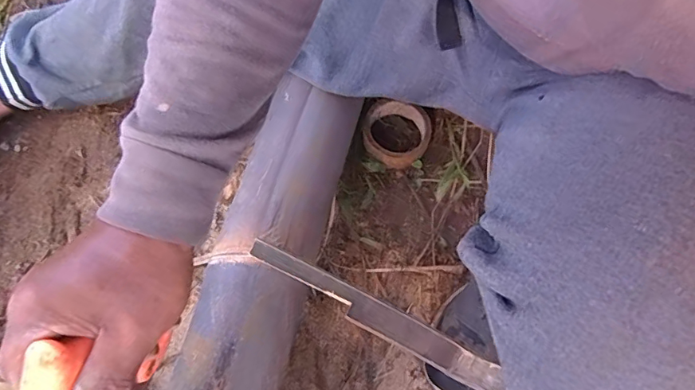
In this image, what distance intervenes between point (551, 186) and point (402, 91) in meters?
0.316

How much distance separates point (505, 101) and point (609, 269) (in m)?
0.286

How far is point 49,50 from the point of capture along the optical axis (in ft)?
1.816

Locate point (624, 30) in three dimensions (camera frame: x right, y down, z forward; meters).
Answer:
(0.113, -0.067, 0.200)

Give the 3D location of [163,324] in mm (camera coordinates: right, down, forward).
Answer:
(-97, 68, 258)

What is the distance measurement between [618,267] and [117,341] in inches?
8.94

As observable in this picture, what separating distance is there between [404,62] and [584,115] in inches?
10.40

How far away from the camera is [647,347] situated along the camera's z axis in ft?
0.452

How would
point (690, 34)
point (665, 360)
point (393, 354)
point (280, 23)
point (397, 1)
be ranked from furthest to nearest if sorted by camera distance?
point (393, 354), point (397, 1), point (280, 23), point (690, 34), point (665, 360)

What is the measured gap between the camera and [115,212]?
0.262 metres

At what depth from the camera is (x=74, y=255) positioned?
0.835ft

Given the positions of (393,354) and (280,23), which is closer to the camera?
(280,23)

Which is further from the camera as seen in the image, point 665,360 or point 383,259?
point 383,259

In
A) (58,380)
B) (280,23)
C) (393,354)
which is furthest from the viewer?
(393,354)

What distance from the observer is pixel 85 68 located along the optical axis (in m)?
0.553

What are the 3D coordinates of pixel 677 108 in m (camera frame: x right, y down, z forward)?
(0.133, -0.035, 0.198)

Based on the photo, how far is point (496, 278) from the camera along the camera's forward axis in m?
0.188

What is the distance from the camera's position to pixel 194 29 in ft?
0.858

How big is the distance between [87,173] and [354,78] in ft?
1.208

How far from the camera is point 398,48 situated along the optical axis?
0.461 metres

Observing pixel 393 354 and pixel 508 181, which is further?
pixel 393 354

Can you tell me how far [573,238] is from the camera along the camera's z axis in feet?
0.526

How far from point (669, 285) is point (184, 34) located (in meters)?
0.246
